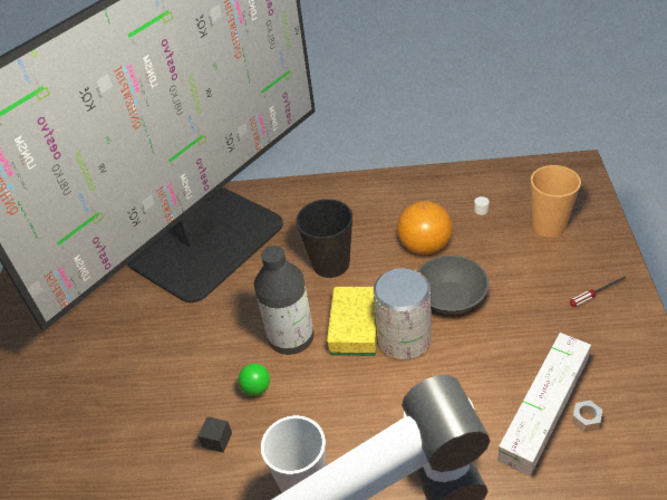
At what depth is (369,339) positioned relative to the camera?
101.4cm

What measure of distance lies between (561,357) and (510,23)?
2083mm

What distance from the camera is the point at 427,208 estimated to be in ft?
3.673

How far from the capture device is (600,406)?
3.102ft

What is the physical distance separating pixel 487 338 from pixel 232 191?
1.723ft

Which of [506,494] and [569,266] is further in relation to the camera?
[569,266]

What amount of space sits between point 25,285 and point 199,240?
31.5 centimetres

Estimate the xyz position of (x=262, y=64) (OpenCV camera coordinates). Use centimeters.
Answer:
(-10.8, -28.4, 115.7)

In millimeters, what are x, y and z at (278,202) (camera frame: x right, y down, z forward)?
(-93, -80, 1279)

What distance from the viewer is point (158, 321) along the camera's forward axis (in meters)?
1.118

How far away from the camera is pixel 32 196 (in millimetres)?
921

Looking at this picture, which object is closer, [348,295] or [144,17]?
[144,17]

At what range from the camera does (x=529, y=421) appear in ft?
2.957

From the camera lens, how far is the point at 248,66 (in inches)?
44.63

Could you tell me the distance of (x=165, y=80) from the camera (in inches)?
40.02

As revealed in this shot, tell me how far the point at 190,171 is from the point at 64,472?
451 mm

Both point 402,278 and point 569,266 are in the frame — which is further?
point 569,266
